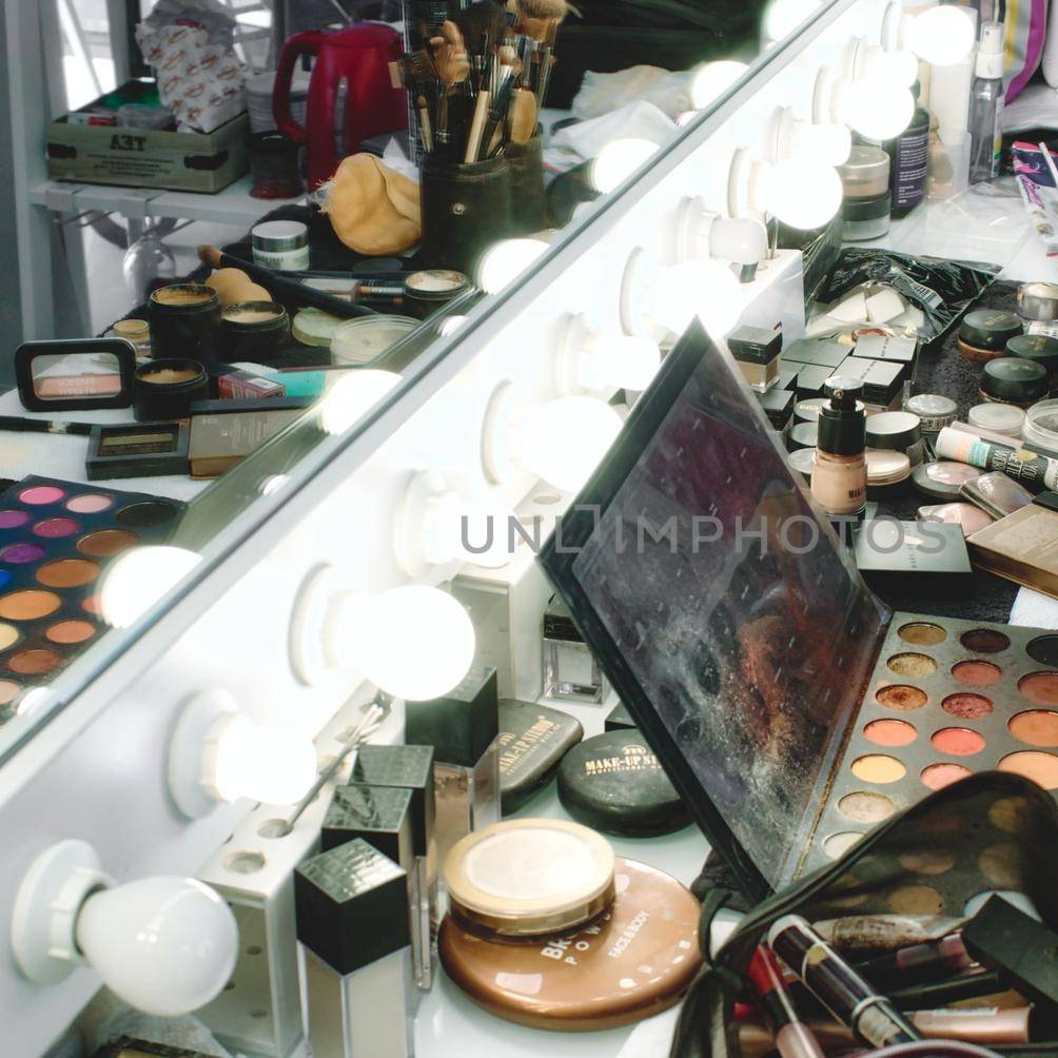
- depth reading for the open eyeshadow palette at column 881, row 683: 47 inches.
- extra camera distance point column 529, row 11 compared to point column 714, row 748: 12 inches.
- camera depth of the gold powder compact at column 586, row 957: 40 inches.
- the open eyeshadow palette at column 881, row 683 to the gold powder compact at column 586, row 957 straight line: 9 inches.
- point column 780, row 671 distance from lens: 44 inches.
- point column 741, row 731 depth (from camera): 42 inches.
